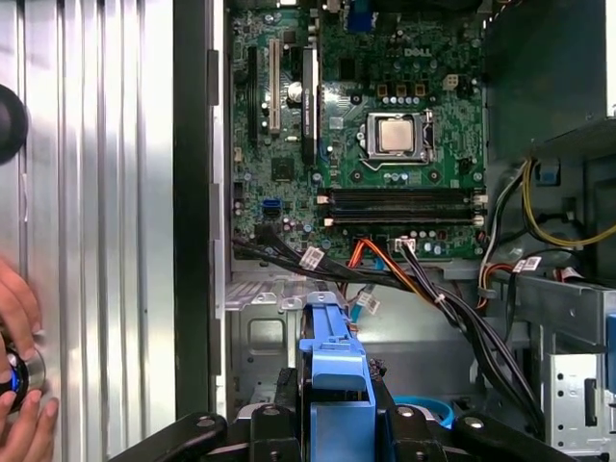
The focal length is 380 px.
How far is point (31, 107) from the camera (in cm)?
38.1
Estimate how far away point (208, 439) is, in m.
0.096
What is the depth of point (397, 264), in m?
0.318
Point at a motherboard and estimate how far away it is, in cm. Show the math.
Position in the image: (358, 110)
Endpoints: (233, 133), (482, 135)
Size in pixels = √((482 − 233)² + (135 − 133)²) = 249 px
True size ≈ 24.3 cm
Distance = focal length × true size / size in pixels = 380 × 24.3 / 249 = 37.1 cm
